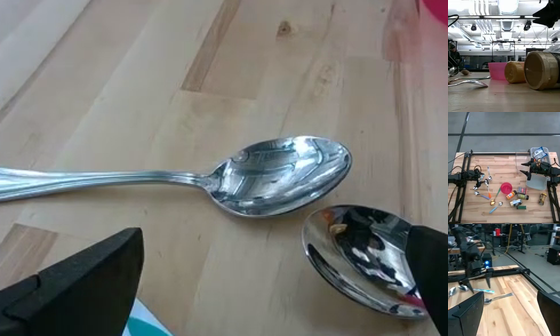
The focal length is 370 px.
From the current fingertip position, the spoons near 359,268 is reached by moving 3 centimetres right, 2 centimetres down and 1 centimetre forward.
